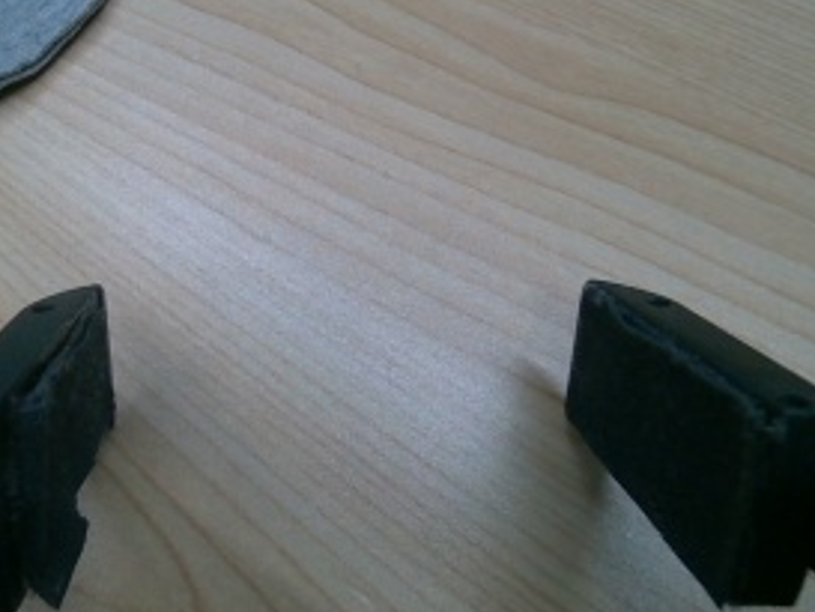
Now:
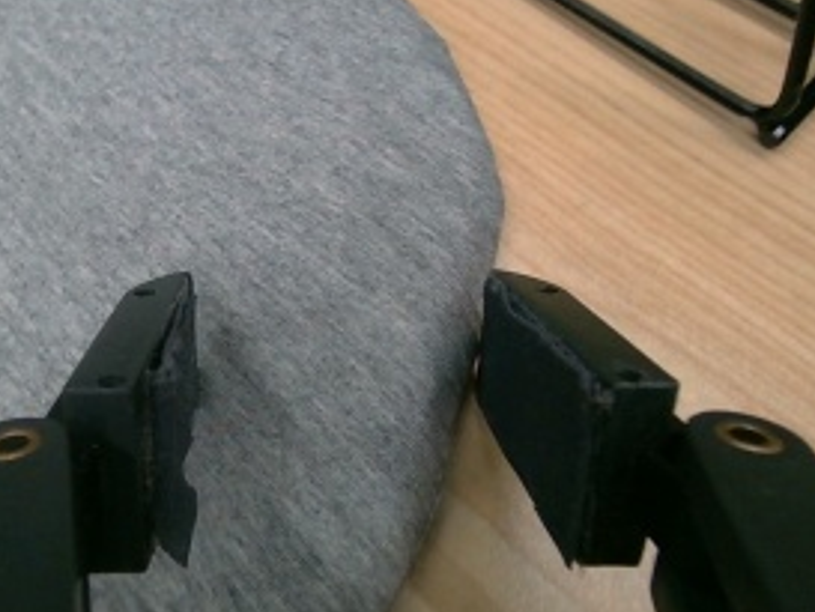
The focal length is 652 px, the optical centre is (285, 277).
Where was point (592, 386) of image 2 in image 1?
on the gripper
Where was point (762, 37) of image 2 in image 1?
out of view
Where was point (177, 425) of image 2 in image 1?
on the gripper
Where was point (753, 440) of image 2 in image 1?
on the gripper
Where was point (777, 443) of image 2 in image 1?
on the gripper
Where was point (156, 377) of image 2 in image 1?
on the gripper
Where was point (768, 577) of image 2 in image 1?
on the gripper
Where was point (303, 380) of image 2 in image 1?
out of view
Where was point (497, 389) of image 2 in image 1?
on the gripper
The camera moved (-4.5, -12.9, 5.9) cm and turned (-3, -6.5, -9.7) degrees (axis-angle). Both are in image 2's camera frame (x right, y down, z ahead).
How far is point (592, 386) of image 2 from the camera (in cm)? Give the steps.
Match in image 1: it moves with the camera, so can't triangulate
Depth by eye ≈ 6.8 cm
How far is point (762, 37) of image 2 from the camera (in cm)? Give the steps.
Match in image 1: out of view, so can't triangulate
Depth by eye ≈ 14.5 cm
